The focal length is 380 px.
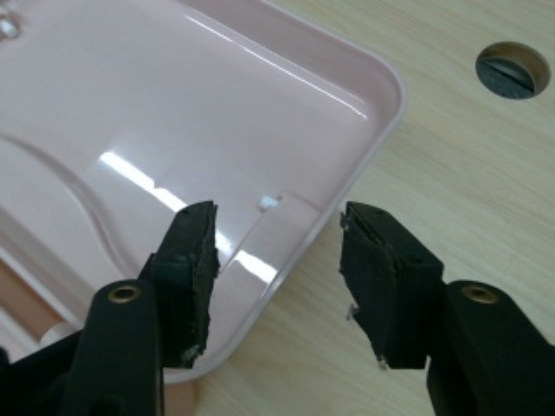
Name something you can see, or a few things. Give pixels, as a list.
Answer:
- lid [96,111]

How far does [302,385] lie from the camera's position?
0.220m

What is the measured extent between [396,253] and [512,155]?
235mm

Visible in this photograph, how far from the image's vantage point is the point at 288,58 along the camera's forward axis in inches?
7.47

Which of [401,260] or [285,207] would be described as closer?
[401,260]

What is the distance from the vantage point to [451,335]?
6.7 centimetres

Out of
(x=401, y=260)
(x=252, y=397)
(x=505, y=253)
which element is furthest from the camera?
(x=505, y=253)

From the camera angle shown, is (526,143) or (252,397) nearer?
(252,397)

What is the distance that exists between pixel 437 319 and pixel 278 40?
156mm

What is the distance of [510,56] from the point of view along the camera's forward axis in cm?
29.8

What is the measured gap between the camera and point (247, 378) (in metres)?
0.220

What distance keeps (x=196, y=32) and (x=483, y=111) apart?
0.204 metres

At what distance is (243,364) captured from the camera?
0.731 feet

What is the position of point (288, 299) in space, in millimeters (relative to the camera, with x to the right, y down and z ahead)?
(6, 56, 235)

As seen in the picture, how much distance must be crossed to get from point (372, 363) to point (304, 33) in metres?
0.183

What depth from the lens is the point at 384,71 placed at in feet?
0.550

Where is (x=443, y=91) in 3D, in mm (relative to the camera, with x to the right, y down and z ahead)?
(119, -85, 281)

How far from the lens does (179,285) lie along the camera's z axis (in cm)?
7.1
